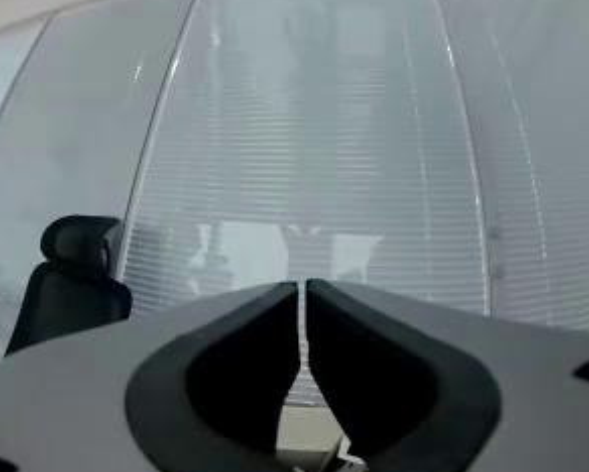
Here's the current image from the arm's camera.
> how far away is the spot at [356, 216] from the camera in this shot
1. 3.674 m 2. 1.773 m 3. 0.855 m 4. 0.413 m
3
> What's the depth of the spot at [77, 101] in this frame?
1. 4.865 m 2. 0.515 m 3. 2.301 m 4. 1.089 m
4
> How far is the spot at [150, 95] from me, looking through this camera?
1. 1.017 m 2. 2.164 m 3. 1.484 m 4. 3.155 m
1
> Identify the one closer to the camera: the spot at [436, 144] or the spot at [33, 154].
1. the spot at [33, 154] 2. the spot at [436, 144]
2
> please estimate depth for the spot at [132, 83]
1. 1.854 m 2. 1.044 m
2
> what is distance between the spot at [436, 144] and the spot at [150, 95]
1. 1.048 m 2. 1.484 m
1
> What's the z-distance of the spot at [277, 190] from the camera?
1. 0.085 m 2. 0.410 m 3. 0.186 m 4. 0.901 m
4
